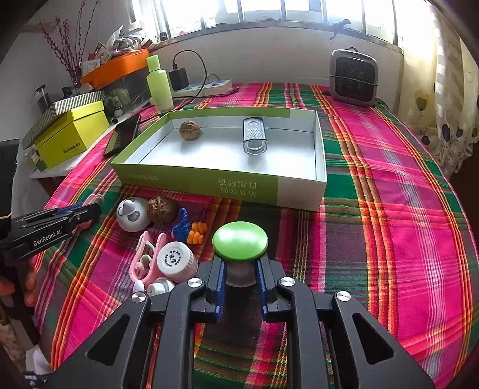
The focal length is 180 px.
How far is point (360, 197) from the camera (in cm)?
15.3
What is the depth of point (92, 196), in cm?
18.6
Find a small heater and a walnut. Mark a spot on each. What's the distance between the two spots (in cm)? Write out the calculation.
Small heater: at (352, 78), depth ~ 27.7 cm
Walnut: at (190, 130), depth ~ 24.1 cm
Gap across the image ~ 36.0 cm
Depth gap = 27.7 - 24.1 = 3.6 cm
Distance = sqrt(gap across the image**2 + depth gap**2) = sqrt(36.0**2 + 3.6**2) = 36.2 cm
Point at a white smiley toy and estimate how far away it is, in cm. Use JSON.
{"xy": [132, 215], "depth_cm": 15.2}
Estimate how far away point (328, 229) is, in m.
0.138
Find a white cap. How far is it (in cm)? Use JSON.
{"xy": [175, 258], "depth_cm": 11.8}
